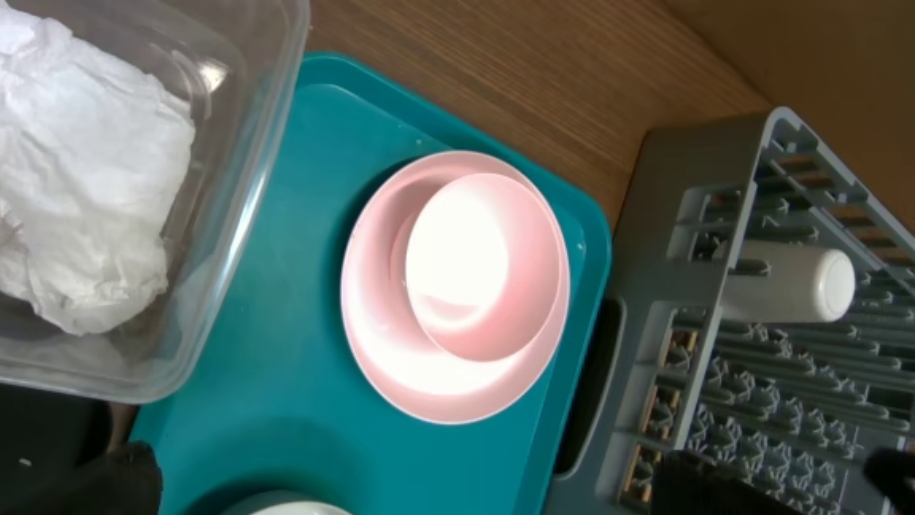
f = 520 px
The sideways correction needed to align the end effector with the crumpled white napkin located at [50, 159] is 6 inches left.
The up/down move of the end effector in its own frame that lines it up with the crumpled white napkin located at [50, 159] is 1 inch up.
